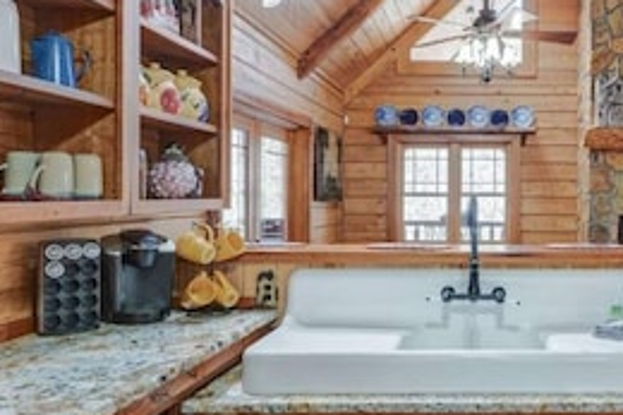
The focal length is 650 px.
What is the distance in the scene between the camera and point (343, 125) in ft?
22.0

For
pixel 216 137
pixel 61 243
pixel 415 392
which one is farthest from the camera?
pixel 216 137

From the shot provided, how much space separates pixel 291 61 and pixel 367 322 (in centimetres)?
289

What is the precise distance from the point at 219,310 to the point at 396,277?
0.62m

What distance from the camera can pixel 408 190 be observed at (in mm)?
6622

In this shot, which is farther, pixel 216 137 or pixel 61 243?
pixel 216 137

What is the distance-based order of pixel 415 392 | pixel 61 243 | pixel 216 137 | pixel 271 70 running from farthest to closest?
pixel 271 70, pixel 216 137, pixel 61 243, pixel 415 392

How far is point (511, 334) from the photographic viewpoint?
2163 mm

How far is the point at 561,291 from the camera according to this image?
84.7 inches

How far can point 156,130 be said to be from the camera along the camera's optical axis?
253 cm

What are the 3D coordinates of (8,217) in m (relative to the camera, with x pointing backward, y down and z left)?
(-1.65, 0.02, 0.63)

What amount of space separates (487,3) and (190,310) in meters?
2.61

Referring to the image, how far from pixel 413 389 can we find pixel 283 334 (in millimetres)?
546

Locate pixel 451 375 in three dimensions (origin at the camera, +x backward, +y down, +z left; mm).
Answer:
(-1778, 464, -394)

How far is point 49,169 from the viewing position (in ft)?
6.15

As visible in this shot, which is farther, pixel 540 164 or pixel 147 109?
pixel 540 164

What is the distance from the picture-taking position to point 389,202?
663cm

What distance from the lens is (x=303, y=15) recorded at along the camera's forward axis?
14.3ft

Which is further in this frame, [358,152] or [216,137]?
[358,152]

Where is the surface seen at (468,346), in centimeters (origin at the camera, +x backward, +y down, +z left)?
(-219, 48, -54)

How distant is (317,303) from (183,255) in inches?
19.4

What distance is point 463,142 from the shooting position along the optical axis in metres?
6.42

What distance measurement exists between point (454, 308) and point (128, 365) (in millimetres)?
1018
